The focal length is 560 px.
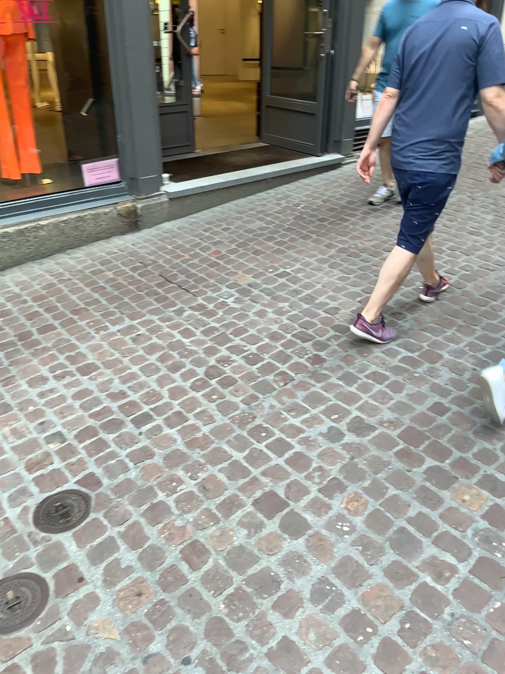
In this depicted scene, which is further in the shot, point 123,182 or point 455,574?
point 123,182

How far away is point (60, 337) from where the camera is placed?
301cm

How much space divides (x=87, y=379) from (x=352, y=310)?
147 centimetres

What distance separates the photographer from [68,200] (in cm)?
398

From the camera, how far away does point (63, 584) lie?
5.69ft

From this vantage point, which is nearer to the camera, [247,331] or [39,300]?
[247,331]

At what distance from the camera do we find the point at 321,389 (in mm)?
2535

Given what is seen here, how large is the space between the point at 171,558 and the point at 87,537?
31 cm

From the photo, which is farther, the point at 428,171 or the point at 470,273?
the point at 470,273

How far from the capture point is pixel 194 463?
2172 mm

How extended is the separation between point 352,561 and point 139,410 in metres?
1.14

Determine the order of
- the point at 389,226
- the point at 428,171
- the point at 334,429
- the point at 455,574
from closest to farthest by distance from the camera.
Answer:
the point at 455,574 → the point at 334,429 → the point at 428,171 → the point at 389,226

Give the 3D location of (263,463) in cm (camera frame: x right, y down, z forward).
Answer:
(4, 52, 216)

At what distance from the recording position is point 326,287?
3.38m

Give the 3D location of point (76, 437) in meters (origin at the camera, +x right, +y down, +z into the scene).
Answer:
(-0.73, 0.45, 2.32)

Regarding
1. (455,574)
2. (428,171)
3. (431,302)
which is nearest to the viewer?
(455,574)

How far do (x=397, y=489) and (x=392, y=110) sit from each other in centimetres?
171

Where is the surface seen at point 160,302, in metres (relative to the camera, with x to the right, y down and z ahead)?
(-0.54, -0.16, 3.30)

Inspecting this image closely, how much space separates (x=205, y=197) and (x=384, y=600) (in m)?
3.60

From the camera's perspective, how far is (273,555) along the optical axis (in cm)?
178

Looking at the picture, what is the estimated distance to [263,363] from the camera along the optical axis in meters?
2.74

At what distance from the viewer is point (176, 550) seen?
1816mm

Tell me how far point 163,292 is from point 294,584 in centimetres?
210
